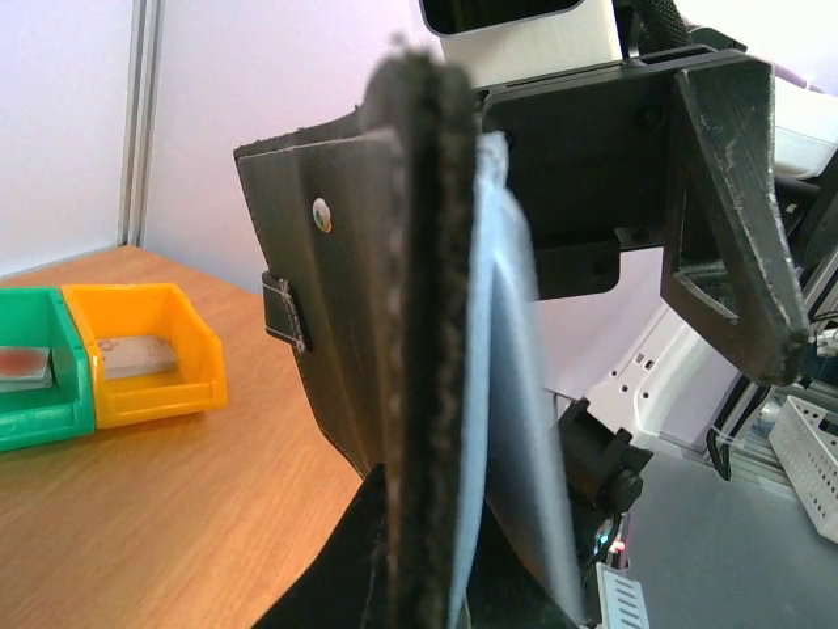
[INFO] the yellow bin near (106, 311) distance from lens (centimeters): 57.2
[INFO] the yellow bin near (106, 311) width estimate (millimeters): 118
